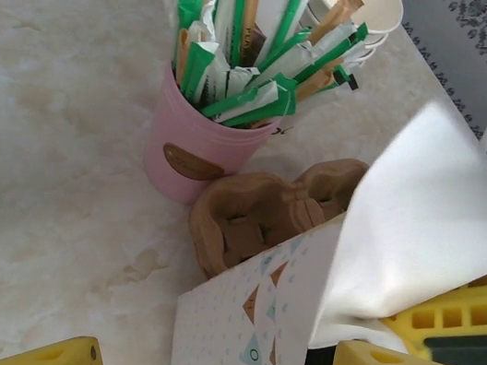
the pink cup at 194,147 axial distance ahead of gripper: 22.6 centimeters
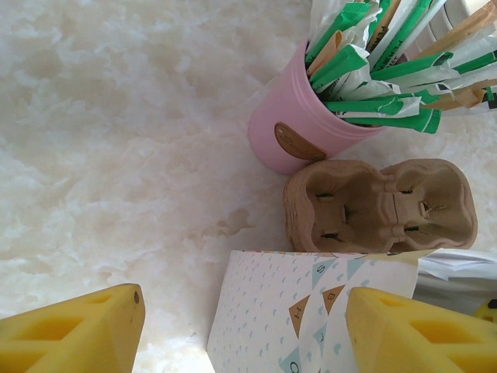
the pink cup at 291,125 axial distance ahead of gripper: 20.6 centimeters
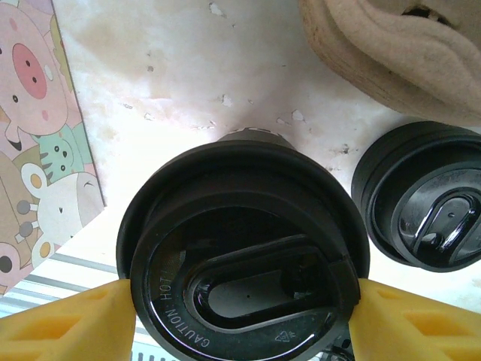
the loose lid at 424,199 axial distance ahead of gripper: 7.2 centimeters
